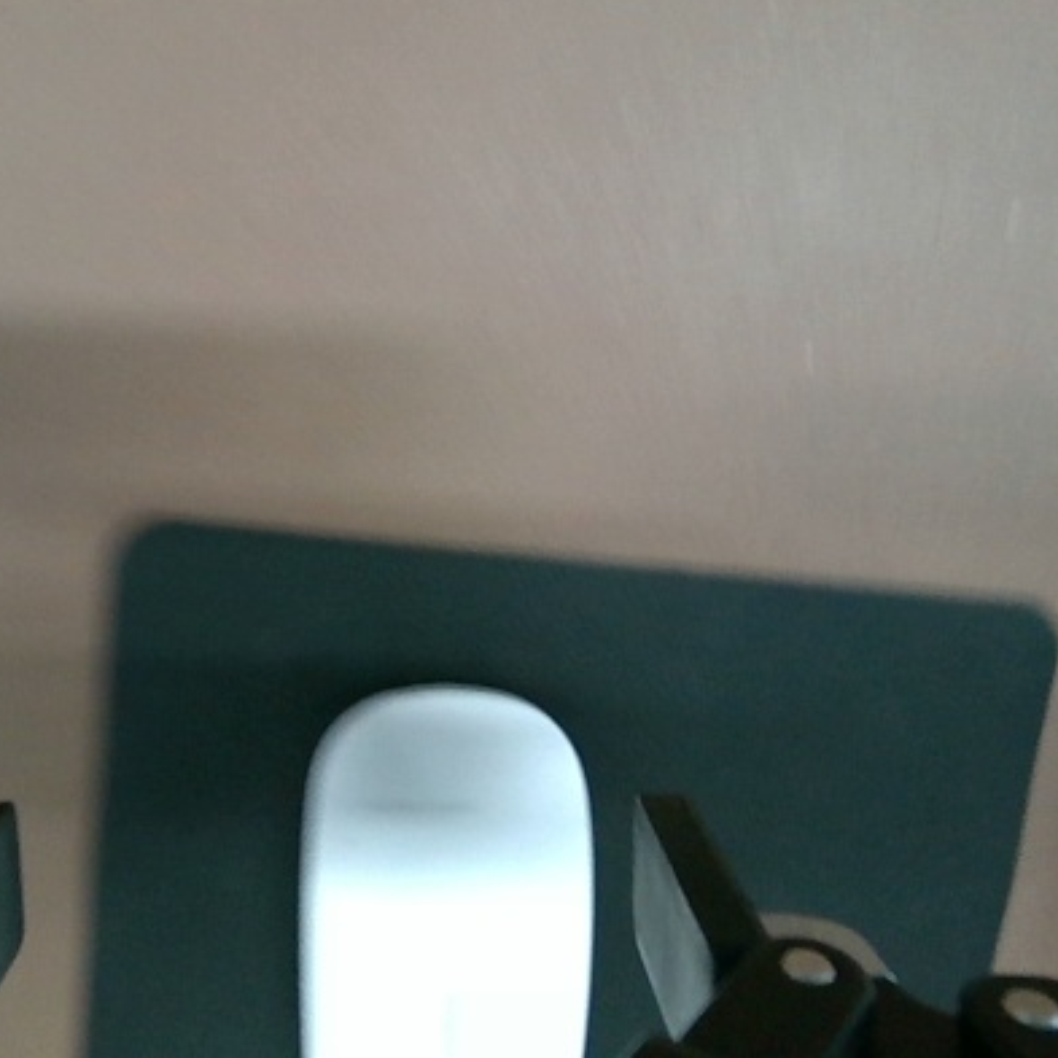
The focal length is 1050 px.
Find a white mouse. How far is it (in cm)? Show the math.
Position in the image: (448, 835)
Edge pixels: (302, 872), (590, 872)
Size in the image = 590 - 302 = 288 px
Actual size ≈ 5.7 cm
Depth = focal length × actual size / size in the image = 1050 × 5.7 / 288 = 20.8 cm
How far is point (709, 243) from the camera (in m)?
0.205
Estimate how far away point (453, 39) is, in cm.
19.6
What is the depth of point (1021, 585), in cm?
21.9
